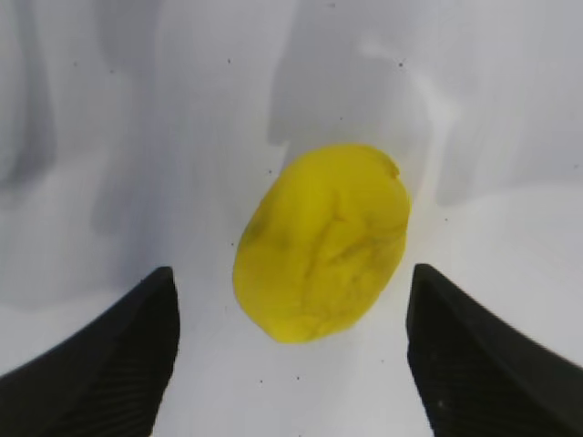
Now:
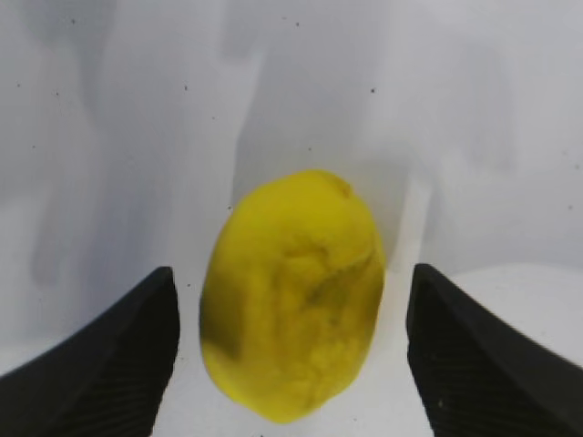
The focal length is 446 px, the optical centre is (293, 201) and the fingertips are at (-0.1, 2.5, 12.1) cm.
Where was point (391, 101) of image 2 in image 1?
[417, 75]
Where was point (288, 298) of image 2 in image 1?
[323, 251]
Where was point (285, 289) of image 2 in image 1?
[322, 245]
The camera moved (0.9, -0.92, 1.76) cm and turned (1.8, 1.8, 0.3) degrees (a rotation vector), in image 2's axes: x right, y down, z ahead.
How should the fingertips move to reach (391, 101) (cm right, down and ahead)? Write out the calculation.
Match in image 1: (417, 75)
Lens distortion: small, but the parallax is too slight for a reliable depth
Estimated depth: about 14.1 cm
Right of the camera = (x - centre x) * depth / focal length = (391 - 293) * 14.1 / 446 = 3.1 cm
Down from the camera = (y - centre y) * depth / focal length = (101 - 201) * 14.1 / 446 = -3.2 cm
From the fingertips = (right, down, depth) - fingertips = (3.1, -3.2, 14.1) - (-0.1, 2.5, 12.1) = (3.2, -5.7, 2.0) cm
Between the fingers? no
